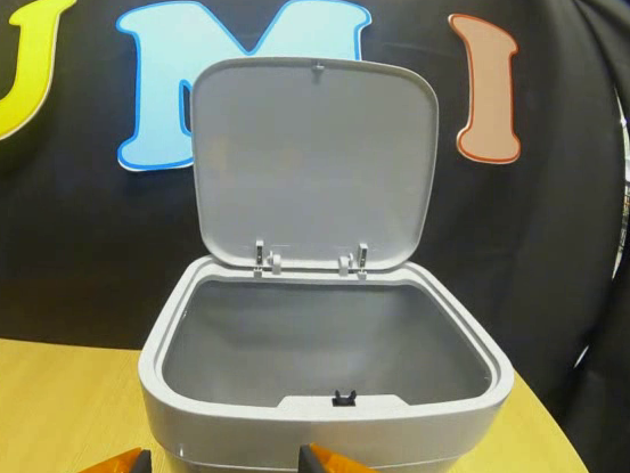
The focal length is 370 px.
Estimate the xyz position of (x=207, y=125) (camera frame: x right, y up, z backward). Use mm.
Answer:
(-73, 95, -251)

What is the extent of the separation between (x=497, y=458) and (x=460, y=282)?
0.328 metres

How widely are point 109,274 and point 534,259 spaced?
0.746m

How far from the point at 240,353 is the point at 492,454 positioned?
38.1 centimetres

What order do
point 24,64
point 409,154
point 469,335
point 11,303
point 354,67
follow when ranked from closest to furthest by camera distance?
1. point 469,335
2. point 354,67
3. point 409,154
4. point 24,64
5. point 11,303

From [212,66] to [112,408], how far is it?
1.610ft

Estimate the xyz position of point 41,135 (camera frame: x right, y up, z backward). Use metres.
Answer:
(-0.371, 0.190, -0.402)

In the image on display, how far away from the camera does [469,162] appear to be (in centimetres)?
52.7

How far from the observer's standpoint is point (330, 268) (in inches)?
12.18

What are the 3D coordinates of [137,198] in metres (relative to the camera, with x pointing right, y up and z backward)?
(-0.236, 0.065, -0.454)

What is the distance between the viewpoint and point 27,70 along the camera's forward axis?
361 mm

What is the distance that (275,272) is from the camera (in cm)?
30.1

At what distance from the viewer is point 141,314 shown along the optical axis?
51.3 cm

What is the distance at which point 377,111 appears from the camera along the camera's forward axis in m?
0.263

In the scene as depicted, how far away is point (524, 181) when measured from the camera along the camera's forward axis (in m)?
0.562

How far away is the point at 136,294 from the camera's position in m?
0.500

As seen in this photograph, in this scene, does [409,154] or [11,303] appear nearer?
[409,154]

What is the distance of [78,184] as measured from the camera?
0.432 meters

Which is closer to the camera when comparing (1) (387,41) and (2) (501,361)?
(2) (501,361)

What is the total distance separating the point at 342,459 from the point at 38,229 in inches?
21.55

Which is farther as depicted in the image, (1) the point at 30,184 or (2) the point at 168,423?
(1) the point at 30,184

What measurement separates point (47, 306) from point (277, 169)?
1.634 feet

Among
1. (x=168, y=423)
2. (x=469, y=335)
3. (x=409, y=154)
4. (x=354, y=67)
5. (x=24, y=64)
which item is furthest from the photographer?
(x=24, y=64)
